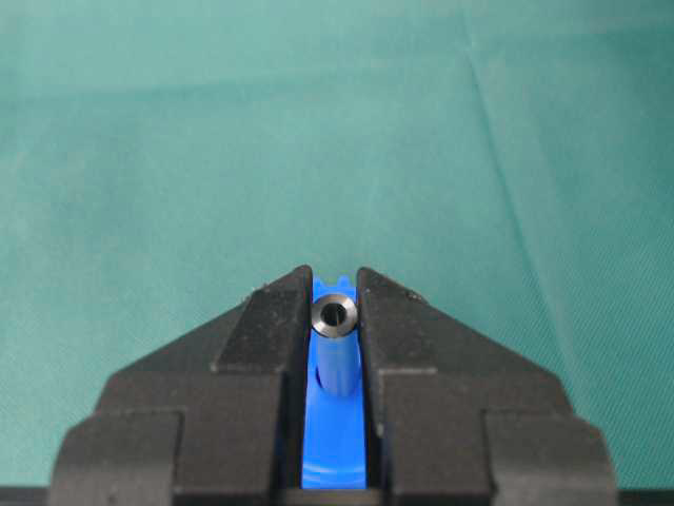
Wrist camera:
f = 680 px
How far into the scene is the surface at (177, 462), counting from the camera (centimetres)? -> 7.8 centimetres
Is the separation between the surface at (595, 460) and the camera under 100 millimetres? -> Yes
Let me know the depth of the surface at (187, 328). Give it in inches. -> 10.4 inches
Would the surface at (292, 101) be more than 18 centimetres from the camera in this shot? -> Yes
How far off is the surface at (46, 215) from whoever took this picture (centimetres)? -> 28.7 centimetres
